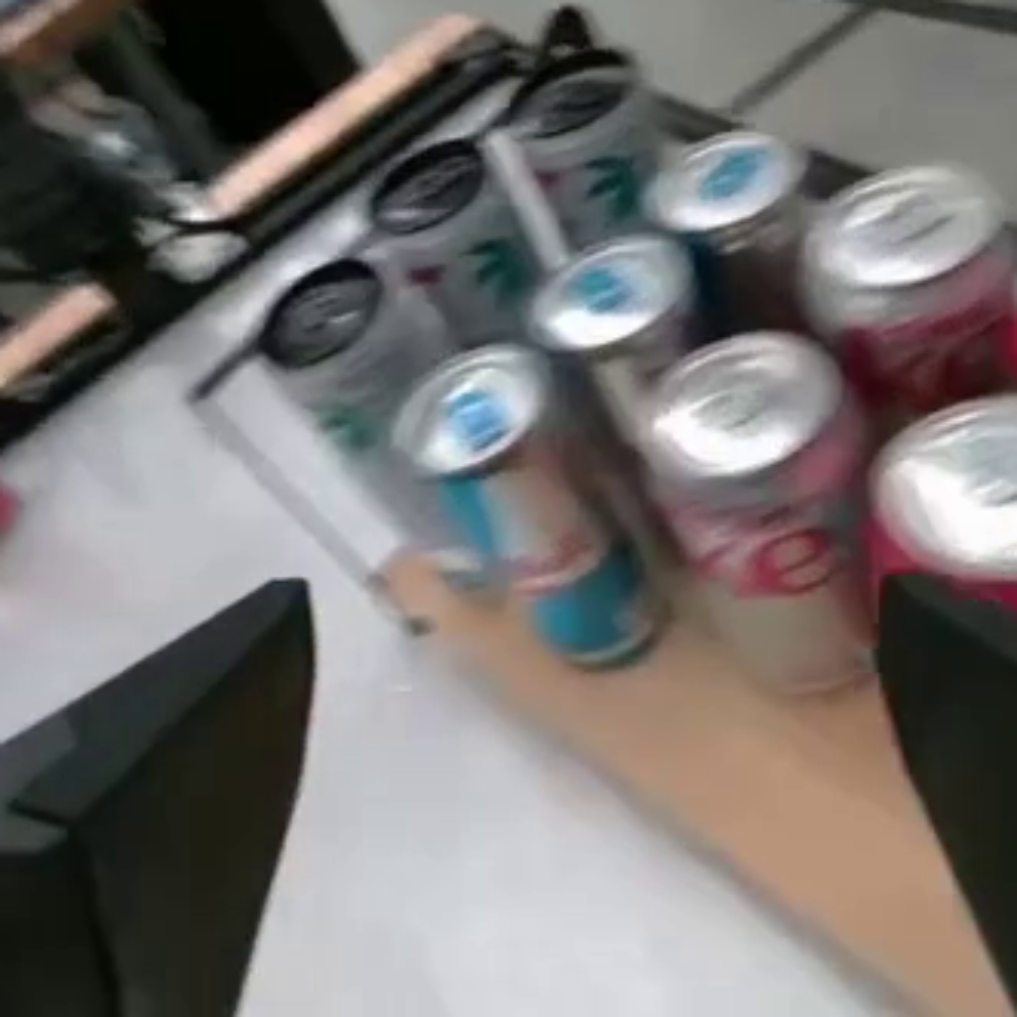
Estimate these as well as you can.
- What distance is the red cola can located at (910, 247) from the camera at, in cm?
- 29.9 centimeters
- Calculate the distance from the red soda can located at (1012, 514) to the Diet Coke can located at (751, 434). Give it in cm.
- 7.3 centimeters
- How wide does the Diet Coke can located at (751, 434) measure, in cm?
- 5.3 centimeters
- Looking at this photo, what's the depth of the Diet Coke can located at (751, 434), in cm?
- 28.2 centimeters
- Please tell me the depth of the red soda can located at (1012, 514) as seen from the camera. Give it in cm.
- 23.0 centimeters
